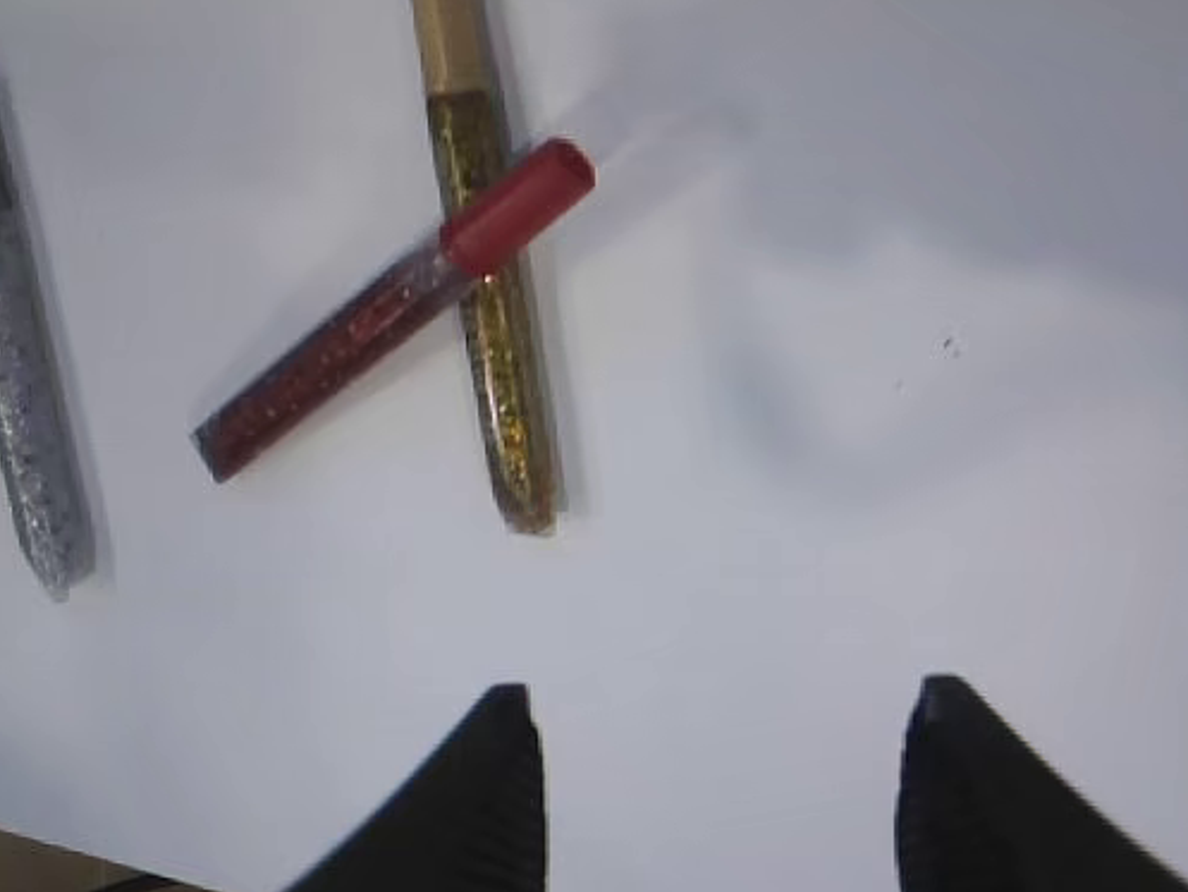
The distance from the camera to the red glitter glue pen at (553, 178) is 22 cm.
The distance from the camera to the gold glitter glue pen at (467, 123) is 25 cm.
